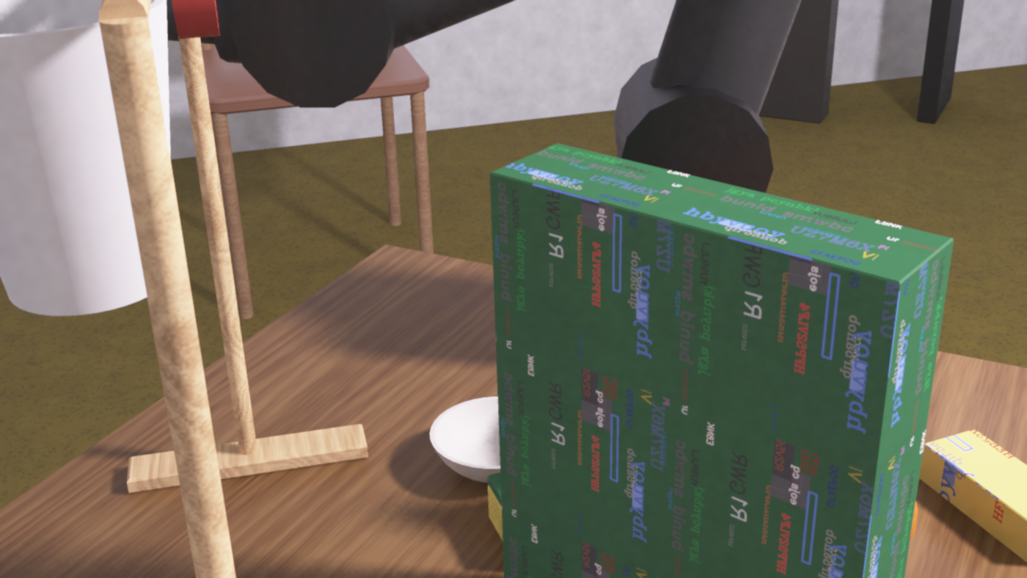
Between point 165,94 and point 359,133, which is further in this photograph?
point 359,133

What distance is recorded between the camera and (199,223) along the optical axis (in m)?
2.93

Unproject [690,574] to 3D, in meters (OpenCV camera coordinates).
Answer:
(0.084, 0.136, 0.577)

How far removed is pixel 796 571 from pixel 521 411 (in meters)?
0.16

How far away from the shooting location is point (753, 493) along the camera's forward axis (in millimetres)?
534

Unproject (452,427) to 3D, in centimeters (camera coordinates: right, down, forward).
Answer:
(-4.2, 9.7, 84.3)

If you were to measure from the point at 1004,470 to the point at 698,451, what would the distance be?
315 mm

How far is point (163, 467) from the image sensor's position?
2.681 feet

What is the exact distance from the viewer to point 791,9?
0.82 m

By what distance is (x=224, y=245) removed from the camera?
762mm

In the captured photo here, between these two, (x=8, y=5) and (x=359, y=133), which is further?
(x=359, y=133)

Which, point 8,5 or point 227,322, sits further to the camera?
point 227,322

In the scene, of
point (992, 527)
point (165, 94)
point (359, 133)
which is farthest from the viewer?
point (359, 133)

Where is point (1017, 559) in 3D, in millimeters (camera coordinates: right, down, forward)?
(302, 162, 728)

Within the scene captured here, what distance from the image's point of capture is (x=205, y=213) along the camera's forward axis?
752 mm

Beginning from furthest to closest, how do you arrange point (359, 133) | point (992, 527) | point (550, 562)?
point (359, 133)
point (992, 527)
point (550, 562)

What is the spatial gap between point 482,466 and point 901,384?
35.3 cm

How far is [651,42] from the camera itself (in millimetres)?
3590

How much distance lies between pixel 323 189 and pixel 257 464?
233.8 cm

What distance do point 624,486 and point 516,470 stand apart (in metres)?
0.07

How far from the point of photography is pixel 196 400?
35.1cm

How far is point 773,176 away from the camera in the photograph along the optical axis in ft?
10.22

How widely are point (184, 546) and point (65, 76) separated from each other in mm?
461
